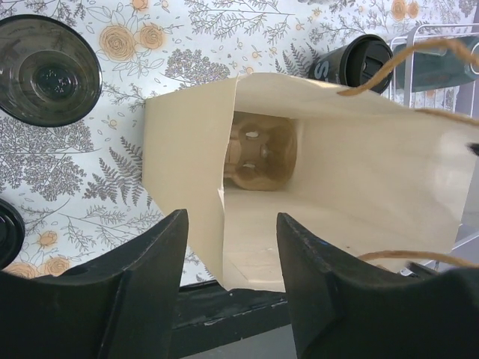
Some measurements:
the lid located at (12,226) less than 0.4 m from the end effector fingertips Yes
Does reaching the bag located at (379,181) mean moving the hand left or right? right
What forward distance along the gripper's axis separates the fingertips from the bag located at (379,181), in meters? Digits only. 0.108
